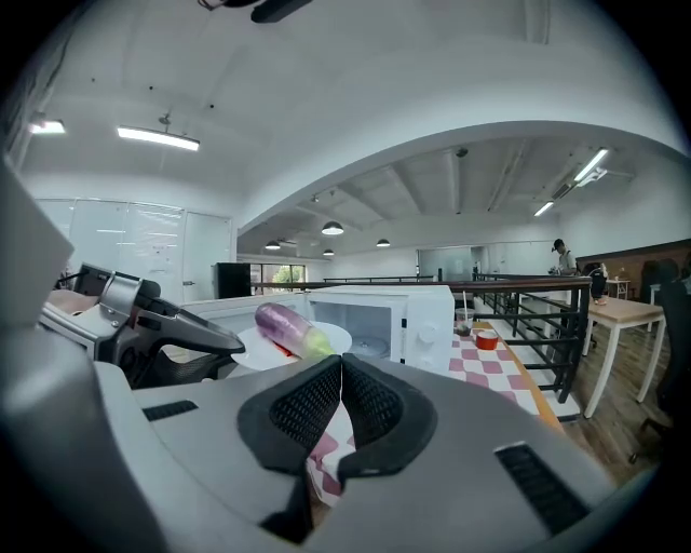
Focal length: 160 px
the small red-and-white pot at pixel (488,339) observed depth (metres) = 0.475
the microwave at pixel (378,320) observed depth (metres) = 0.669
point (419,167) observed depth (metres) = 3.230
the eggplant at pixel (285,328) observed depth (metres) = 0.190
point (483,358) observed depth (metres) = 0.422
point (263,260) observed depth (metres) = 5.538
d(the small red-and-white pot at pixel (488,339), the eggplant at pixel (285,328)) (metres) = 0.707
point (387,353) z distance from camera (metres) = 0.477
